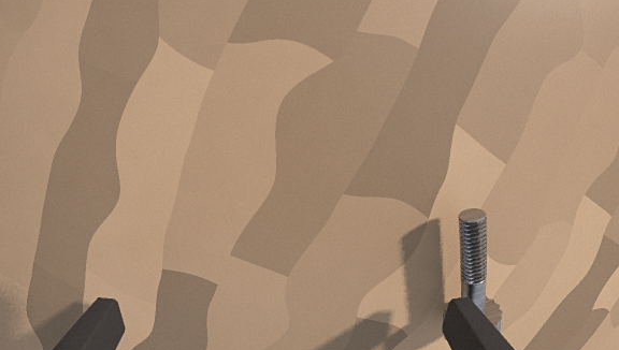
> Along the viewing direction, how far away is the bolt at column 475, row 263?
3.6 inches
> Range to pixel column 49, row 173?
3.5 inches
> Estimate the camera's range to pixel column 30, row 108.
3.3 inches
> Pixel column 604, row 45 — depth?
3.5 inches
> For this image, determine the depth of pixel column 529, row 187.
3.9 inches
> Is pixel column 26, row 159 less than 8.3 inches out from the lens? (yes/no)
yes
